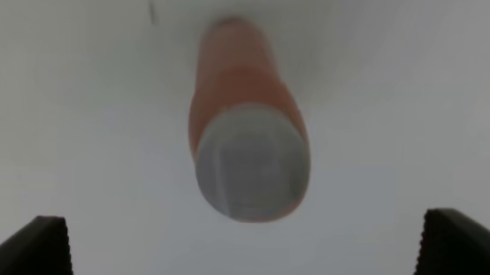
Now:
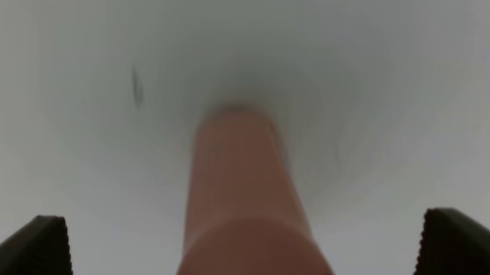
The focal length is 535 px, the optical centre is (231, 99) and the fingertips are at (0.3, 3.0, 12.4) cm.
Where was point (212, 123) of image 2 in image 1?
[214, 32]
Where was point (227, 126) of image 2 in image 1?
[226, 31]
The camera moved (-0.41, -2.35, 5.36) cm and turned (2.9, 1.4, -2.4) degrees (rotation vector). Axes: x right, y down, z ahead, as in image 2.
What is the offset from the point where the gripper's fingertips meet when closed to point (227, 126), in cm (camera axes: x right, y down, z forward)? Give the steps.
In image 1: (226, 31)
Lens distortion: small
Corrected for the turn = (226, 31) rotated by (-2.9, -1.4, 2.4) degrees = (215, 58)
Parallax in y = 58 - 126 = -68 px
Pixels from centre = 58 - 99 = -41 px
Depth = (focal length * move down - pixels from centre * move ahead) / parallax = (535 * (-2.35) - (-41) * 5.36) / (-68) = (-1257.25 - (-219.76)) / (-68) = -1037.49 / (-68) = 15.3 cm
Right of the camera = (x - centre x) * depth / focal length = (227 - 231) * 15.3 / 535 = -0.1 cm
Down from the camera = (y - centre y) * depth / focal length = (126 - 99) * 15.3 / 535 = 0.8 cm
From the fingertips = (right, down, depth) - fingertips = (-0.1, 0.8, 15.3) - (0.3, 3.0, 12.4) = (-0.4, -2.2, 2.9) cm
Between the fingers? no
